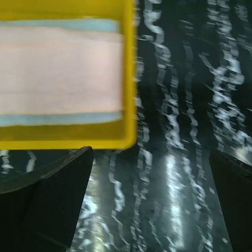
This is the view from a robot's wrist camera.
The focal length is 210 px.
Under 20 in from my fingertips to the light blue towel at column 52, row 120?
Yep.
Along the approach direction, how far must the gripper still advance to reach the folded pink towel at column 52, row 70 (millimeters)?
195
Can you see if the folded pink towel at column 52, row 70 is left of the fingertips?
Yep.
